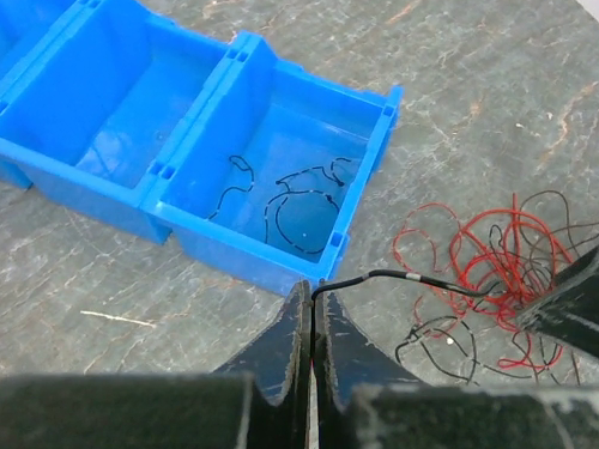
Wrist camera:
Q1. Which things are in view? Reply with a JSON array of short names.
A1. ["blue bins", "black wires", "red wires", "grey mottled surface", "dark gripper"]

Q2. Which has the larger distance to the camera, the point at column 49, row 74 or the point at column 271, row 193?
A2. Probably the point at column 271, row 193.

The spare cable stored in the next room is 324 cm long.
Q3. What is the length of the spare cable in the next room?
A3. The spare cable in the next room is 324 cm long.

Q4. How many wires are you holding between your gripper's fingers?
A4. I'm holding one wire.

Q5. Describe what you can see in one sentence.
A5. My dark gripper holds a thin black wire over a mottled grey surface, with a tangle of red and black wires on the right and blue bins at the top left, one of which has some short black wires in it.

